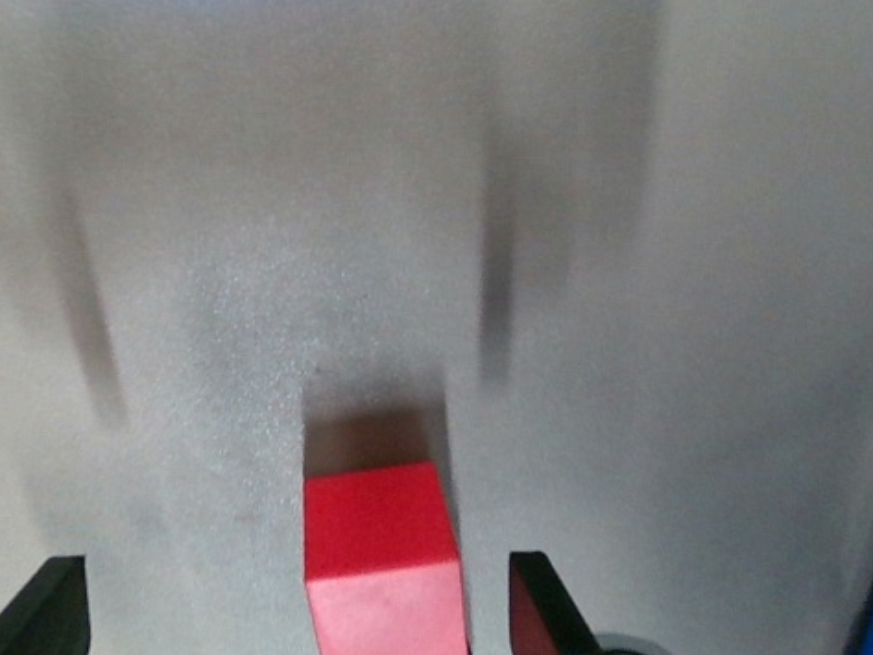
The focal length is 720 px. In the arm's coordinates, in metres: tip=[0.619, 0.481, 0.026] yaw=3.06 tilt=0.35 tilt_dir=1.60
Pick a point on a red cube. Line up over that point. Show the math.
Red cube: pixel (382, 569)
Where the gripper would land: (298, 560)
Offset right in the image ≈ 0.019 m
Offset up in the image ≈ 0.004 m
Image right, in the arm's axes = (cos(yaw), sin(yaw)) = (cos(3.06), sin(3.06)) = (-0.997, 0.082)
Image up, in the arm's axes = (-sin(yaw), cos(yaw)) = (-0.082, -0.997)
Move = offset right * image right + offset up * image up = 0.019 * (-0.997, 0.082) + 0.004 * (-0.082, -0.997) = (-0.019, -0.002) m
Target = tip + move = (0.619, 0.481) + (-0.019, -0.002) = (0.600, 0.479) m
Length of the move = sqrt((-0.019)^2 + (-0.002)^2) = 0.019 m
Already lined up (within 0.02 m)? 0.019 < 0.02, so yes
